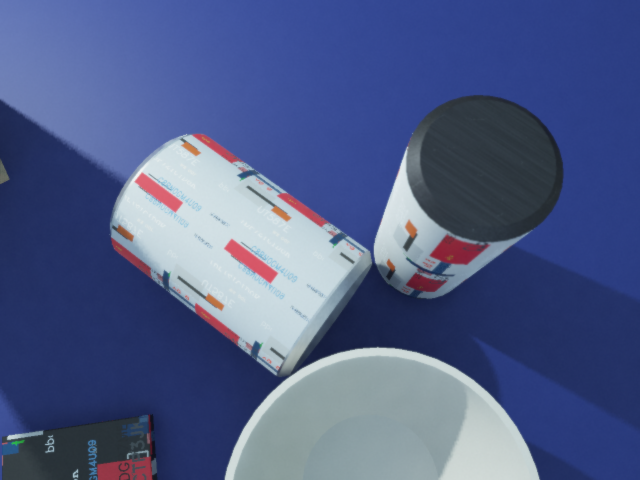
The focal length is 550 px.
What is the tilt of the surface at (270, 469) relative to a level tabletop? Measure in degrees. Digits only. 57
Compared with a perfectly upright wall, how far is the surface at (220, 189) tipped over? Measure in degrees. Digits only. 68
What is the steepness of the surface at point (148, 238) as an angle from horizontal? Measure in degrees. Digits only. 38
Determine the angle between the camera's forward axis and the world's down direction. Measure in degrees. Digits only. 15
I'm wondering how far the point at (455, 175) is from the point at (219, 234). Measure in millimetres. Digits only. 107
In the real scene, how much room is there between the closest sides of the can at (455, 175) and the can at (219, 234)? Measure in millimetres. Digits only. 6
